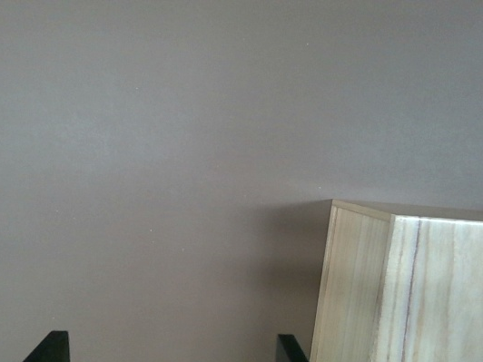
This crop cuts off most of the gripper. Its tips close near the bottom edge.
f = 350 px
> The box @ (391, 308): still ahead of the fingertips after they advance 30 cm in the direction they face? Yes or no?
No
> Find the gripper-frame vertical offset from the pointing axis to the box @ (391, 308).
Down 6.0 cm
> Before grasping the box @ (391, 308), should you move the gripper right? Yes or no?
Yes
